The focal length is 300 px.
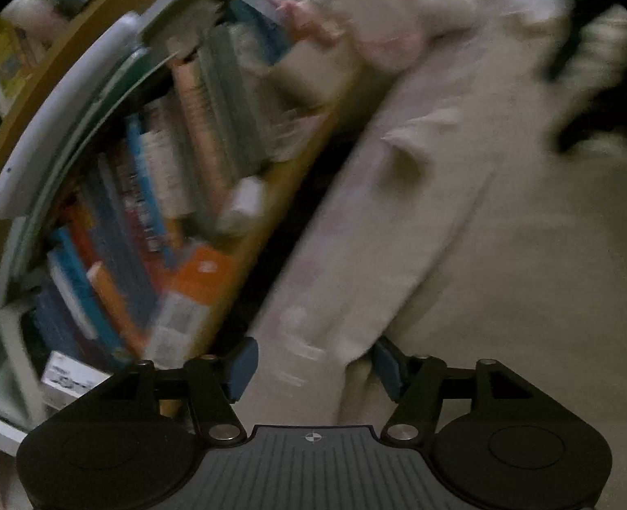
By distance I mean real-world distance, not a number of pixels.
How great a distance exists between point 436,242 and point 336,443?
13.7cm

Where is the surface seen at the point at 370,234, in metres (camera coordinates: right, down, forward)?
(0.039, -0.014, 0.209)

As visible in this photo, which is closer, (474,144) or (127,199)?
(474,144)

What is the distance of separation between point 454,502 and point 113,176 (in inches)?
13.93

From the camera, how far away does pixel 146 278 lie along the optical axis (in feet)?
1.005

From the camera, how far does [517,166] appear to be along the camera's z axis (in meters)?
0.150

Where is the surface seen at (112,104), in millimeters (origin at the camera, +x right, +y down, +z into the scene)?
(-190, -146, 218)

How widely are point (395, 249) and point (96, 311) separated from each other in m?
0.329

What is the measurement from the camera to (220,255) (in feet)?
0.943

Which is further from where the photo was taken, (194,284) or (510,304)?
(194,284)

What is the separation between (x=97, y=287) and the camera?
284 millimetres

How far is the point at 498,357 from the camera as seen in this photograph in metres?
0.111

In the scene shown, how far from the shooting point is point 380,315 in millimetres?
166

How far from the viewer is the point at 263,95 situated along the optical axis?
30.8cm

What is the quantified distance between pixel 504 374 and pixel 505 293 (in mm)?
61

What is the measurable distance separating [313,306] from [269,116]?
0.226m

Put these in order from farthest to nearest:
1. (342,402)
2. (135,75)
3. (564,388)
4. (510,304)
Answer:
(135,75) → (342,402) → (510,304) → (564,388)

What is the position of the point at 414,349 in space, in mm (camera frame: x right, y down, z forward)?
(51, 47, 144)

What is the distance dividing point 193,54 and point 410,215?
293mm

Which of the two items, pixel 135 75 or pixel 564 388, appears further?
pixel 135 75

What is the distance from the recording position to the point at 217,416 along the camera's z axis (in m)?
0.064

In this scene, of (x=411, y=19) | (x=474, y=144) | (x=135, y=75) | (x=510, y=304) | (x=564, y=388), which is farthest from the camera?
(x=411, y=19)

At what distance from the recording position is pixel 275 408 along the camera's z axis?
190 mm
